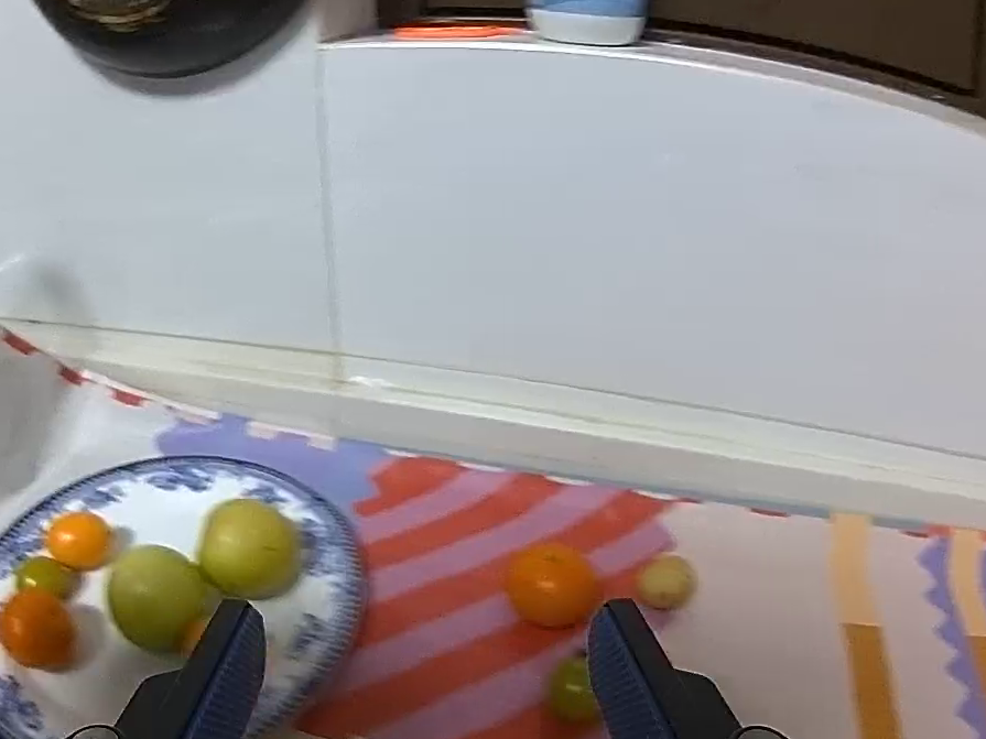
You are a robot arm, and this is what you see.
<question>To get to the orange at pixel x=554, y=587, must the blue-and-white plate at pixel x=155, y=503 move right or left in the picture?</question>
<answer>right</answer>
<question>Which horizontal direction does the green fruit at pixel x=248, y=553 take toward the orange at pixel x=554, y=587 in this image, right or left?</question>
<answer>right</answer>
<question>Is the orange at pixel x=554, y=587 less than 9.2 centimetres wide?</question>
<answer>yes</answer>
